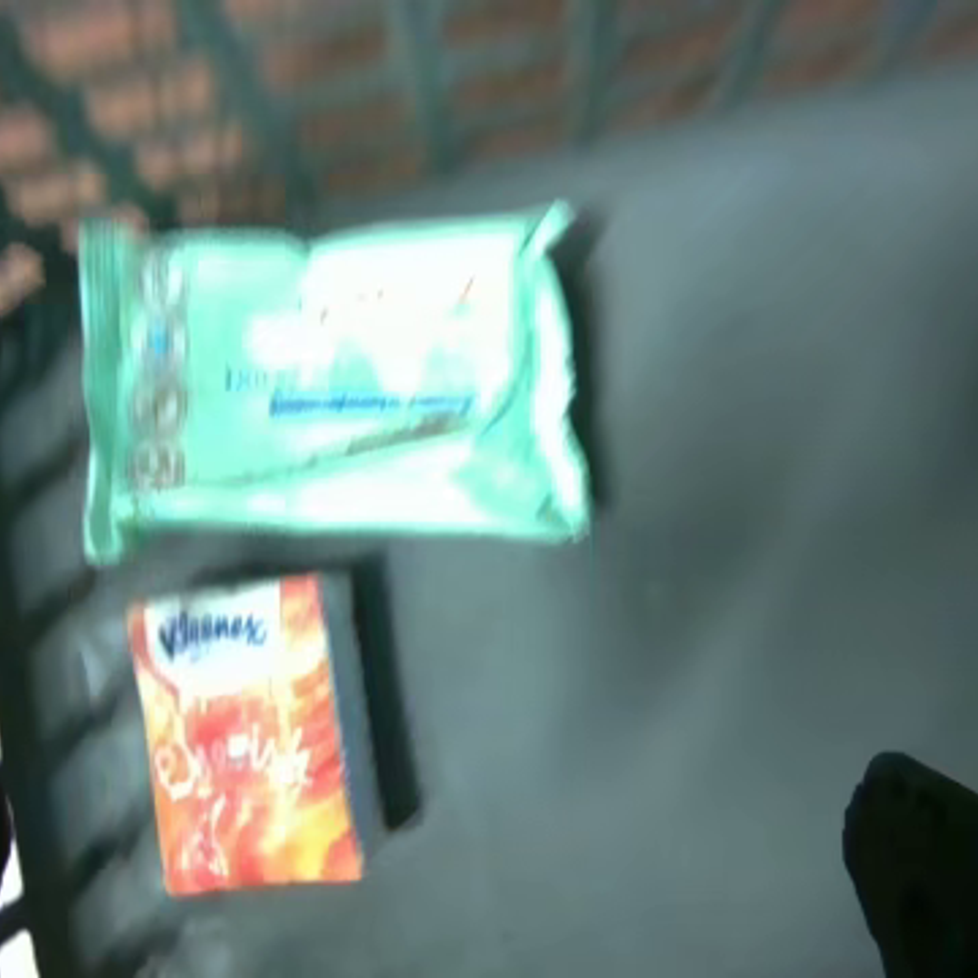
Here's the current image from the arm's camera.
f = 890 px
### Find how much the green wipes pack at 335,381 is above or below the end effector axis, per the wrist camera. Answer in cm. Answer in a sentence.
Shift 0.3 cm up to line up.

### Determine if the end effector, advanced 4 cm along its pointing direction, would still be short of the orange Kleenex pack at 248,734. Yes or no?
yes

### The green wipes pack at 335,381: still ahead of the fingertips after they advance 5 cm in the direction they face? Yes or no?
yes

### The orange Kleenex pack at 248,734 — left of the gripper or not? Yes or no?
yes

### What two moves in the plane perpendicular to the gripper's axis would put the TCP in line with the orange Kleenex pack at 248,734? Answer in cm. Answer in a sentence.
It's 4.1 cm to the left and 7.4 cm down in the gripper's frame.

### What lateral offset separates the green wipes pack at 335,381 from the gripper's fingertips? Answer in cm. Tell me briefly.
Estimate: 2.1 cm to the left.

